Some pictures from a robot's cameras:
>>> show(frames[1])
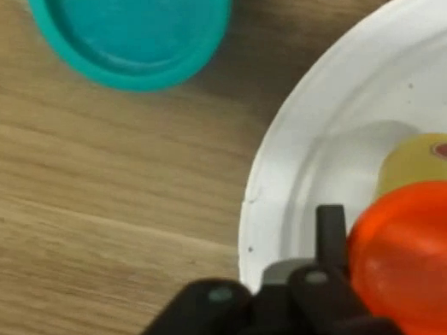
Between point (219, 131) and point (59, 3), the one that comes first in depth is point (59, 3).
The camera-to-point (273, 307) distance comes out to 123 millimeters.
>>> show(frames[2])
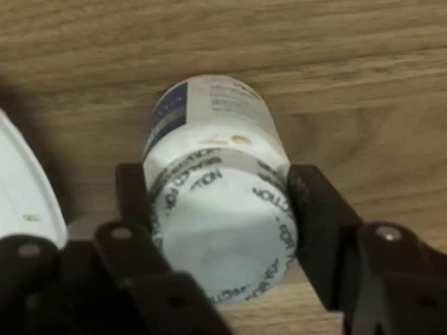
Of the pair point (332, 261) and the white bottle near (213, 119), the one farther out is the white bottle near (213, 119).
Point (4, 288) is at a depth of 103 millimeters.
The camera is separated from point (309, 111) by 248 millimeters.
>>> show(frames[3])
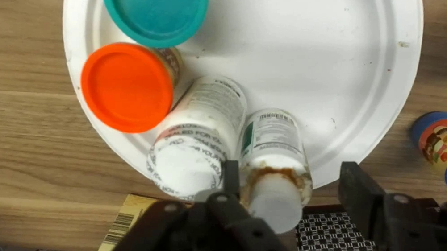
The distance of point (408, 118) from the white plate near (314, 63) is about 82 millimeters.
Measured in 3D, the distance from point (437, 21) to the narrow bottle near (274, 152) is 134 millimeters.
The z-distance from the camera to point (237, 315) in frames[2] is 280 millimeters.
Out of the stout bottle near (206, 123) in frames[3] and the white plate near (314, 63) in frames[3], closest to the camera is the stout bottle.
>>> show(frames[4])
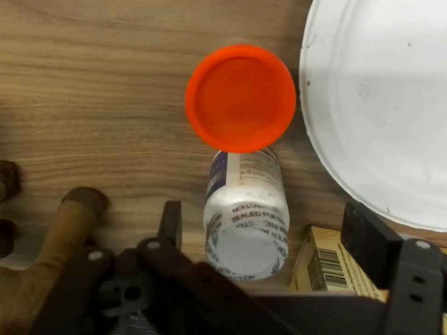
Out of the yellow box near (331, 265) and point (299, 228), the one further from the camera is point (299, 228).
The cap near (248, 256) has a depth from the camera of 158 millimeters.
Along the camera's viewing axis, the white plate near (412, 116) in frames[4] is 212 millimeters out.
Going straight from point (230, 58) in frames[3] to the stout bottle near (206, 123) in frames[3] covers 73 millimeters.
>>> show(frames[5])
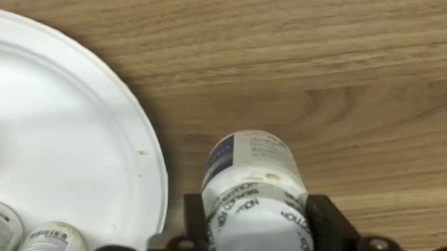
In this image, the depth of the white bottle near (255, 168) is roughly 173 millimeters.
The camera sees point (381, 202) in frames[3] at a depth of 122 millimeters.
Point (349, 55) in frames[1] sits 192 millimeters from the camera.
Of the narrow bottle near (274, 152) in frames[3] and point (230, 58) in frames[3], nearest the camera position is the narrow bottle near (274, 152) in frames[3].
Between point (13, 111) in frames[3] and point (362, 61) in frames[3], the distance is 260 millimeters.
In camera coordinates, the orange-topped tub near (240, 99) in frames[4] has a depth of 160 millimeters.
